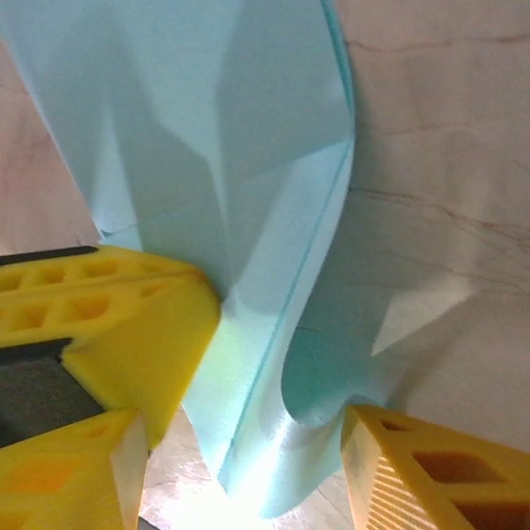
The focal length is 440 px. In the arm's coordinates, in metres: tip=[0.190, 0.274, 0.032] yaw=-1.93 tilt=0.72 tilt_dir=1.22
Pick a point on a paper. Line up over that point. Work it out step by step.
Paper: at (198, 116)
Where the gripper would land: (301, 376)
Gap right in the image ≈ -0.029 m
Gap up in the image ≈ 0.060 m
Image right, in the arm's axes = (cos(yaw), sin(yaw)) = (cos(-1.93), sin(-1.93)) = (-0.352, -0.936)
Image up, in the arm's axes = (-sin(yaw), cos(yaw)) = (0.936, -0.352)
Move = gap right × image right + gap up × image up = -0.029 × (-0.352, -0.936) + 0.060 × (0.936, -0.352) = (0.066, 0.006) m
Target = tip + move = (0.190, 0.274) + (0.066, 0.006) = (0.256, 0.280) m
Length of the move = √(0.066² + 0.006²) = 0.066 m
Lined up already (within 0.02 m)? 0.066 ≥ 0.02, so no
